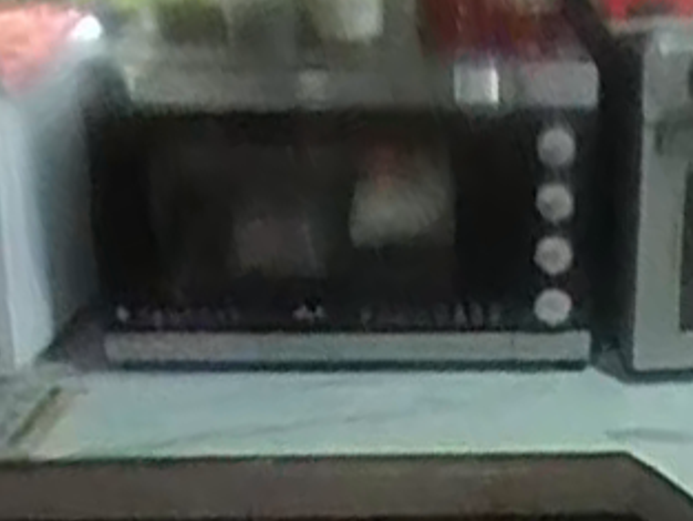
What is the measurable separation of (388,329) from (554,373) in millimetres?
220

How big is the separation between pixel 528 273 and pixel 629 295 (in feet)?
0.397

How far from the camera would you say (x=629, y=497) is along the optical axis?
1515mm

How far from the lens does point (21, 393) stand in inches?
67.12

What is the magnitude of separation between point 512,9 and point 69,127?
546mm

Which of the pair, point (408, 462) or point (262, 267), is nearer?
point (408, 462)

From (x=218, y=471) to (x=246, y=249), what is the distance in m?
0.344

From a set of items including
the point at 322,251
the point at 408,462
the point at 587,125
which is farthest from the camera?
the point at 322,251

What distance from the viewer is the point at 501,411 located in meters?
1.589

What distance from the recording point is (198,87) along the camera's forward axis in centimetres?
216.9

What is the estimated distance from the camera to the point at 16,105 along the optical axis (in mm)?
1586

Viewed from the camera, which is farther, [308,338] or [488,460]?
[308,338]

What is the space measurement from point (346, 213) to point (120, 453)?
482 mm

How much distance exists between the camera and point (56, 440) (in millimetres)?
1576

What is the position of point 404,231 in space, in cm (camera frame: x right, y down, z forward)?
(7.8, -3.9, 197.5)

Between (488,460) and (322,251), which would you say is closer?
(488,460)

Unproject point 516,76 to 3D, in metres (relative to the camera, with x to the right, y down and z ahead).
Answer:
(0.189, -0.204, 1.621)

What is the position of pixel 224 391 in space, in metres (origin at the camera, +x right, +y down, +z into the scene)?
(-0.137, 0.148, 1.669)

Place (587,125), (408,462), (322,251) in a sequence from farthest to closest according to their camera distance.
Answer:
1. (322,251)
2. (587,125)
3. (408,462)

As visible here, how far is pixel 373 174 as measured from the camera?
6.275ft

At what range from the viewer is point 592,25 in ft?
5.513

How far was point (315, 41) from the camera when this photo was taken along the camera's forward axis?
1735 millimetres

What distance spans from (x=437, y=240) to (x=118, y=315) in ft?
1.600
